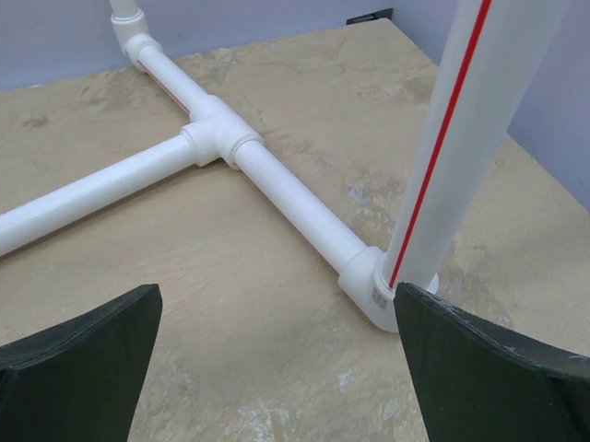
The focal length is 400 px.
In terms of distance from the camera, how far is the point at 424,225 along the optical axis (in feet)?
0.541

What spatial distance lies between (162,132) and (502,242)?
292mm

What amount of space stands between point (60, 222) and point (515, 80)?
0.929ft

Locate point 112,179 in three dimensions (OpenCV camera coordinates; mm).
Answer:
(-134, -31, 288)

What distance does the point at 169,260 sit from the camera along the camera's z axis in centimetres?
27.3

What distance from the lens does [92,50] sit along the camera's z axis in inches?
17.02

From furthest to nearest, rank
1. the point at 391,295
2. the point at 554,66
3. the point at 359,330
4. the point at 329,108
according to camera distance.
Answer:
the point at 329,108
the point at 554,66
the point at 359,330
the point at 391,295

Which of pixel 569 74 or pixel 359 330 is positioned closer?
pixel 359 330

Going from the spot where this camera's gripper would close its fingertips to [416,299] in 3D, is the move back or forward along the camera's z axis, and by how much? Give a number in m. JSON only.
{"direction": "back", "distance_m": 0.025}

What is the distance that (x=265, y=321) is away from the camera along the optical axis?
0.244 meters

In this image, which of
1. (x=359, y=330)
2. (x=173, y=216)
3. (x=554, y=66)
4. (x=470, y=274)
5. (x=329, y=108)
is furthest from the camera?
(x=329, y=108)

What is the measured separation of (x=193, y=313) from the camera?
0.813 feet

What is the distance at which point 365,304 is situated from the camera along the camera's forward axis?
23.0cm

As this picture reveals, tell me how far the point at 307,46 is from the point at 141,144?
0.227 m

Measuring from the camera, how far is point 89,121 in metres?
0.373

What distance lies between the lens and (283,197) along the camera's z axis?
0.279 m

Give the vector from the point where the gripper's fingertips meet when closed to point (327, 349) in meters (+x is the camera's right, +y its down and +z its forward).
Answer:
(0.026, 0.047, 0.085)

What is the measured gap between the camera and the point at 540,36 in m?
0.107

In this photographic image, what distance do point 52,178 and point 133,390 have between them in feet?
0.896

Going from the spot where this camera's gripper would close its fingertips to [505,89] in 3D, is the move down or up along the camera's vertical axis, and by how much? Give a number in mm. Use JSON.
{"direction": "up", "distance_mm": 67}

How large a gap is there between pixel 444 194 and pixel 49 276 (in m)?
0.255

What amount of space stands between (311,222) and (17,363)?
206mm

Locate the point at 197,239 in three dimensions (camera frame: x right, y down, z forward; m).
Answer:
(-0.070, 0.014, 0.284)

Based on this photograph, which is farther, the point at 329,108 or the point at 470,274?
the point at 329,108

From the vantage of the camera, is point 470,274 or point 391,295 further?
point 470,274

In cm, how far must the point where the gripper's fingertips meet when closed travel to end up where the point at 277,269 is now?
12.1

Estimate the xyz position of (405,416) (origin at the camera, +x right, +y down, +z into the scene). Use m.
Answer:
(0.058, 0.103, 0.209)
